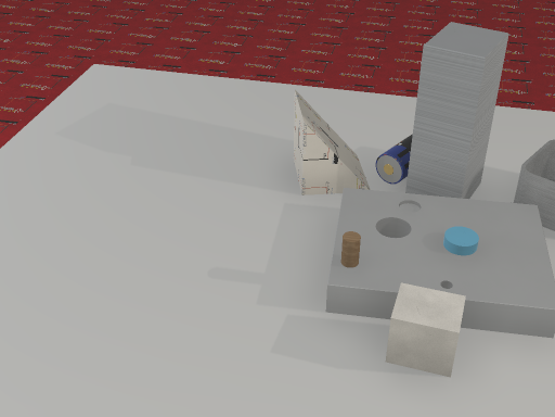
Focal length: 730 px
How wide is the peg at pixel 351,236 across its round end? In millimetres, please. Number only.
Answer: 14
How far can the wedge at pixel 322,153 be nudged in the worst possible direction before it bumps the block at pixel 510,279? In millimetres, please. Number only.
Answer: 34
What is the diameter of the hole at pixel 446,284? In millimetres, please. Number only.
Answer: 10
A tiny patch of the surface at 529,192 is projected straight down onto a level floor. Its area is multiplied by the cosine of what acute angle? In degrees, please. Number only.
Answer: 90
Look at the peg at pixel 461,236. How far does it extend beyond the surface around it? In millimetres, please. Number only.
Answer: 9
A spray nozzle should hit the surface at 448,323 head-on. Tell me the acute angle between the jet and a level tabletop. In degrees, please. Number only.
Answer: 90
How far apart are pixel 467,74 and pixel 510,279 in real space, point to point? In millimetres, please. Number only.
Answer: 177
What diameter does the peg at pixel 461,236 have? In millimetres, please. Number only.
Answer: 28
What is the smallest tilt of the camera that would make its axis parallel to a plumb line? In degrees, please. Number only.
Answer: 56
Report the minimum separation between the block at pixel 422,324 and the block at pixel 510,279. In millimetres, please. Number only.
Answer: 7
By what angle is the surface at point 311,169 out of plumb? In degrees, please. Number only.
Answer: 0
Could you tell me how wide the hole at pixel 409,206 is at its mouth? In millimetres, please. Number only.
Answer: 20
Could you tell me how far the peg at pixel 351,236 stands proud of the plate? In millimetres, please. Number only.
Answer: 26
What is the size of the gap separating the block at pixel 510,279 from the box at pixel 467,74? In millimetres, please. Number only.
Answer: 14
